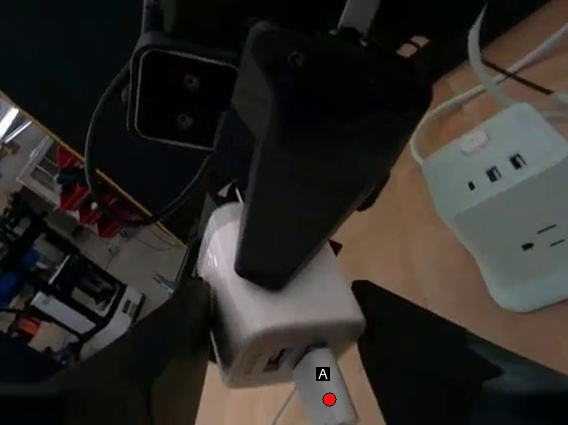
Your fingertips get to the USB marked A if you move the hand 1.0 cm to the right, 1.2 cm down and 2.5 cm back.
